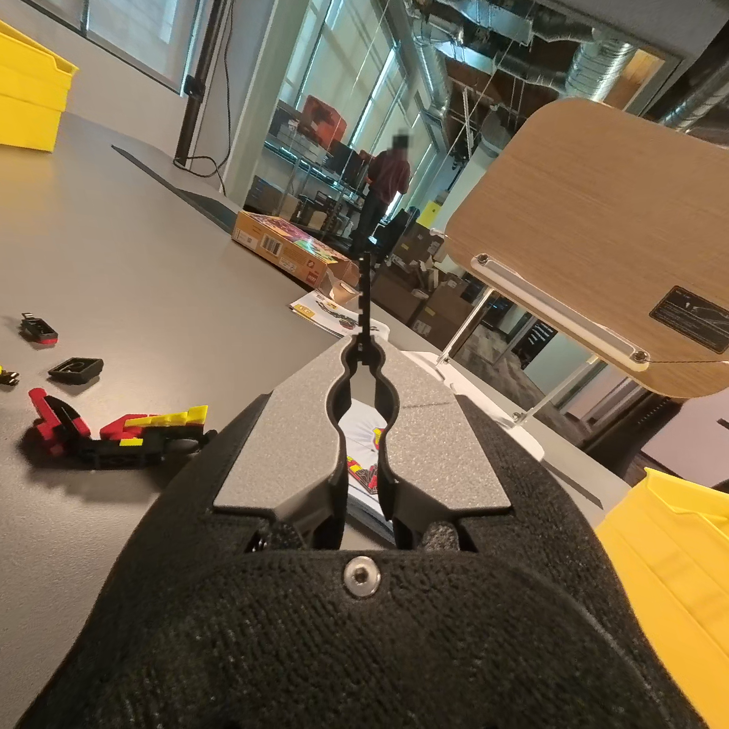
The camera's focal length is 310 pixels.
Depth-wise, which is further back, the booklet at (327, 312) or the person at (385, 189)? Use a full sentence.
Answer: Looking at the booklet at (327, 312) and the person at (385, 189), the one further back is the person.
How far apart, point to point, are the person at (385, 189) and the wooden panel at (592, 237)? Use a full sentence.
Answer: The actual distance between the person at (385, 189) and the wooden panel at (592, 237) is close to 4655 millimetres.
Which is closest to the camera between the wooden panel at (592, 237) and the cardboard box at (283, 246)? Use a full sentence.
Answer: Comparing the wooden panel at (592, 237) and the cardboard box at (283, 246), the smaller distance from the camera belongs to the wooden panel.
how far away is the thin black studded plate at (365, 300) from the camera in this shot
Use a full sentence.
Answer: The depth of the thin black studded plate at (365, 300) is 133 millimetres.
Which has the larger distance to the camera, point (461, 630) or point (333, 310)? Use a full sentence.
Answer: Between point (461, 630) and point (333, 310), the object deeper in the scene is point (333, 310).
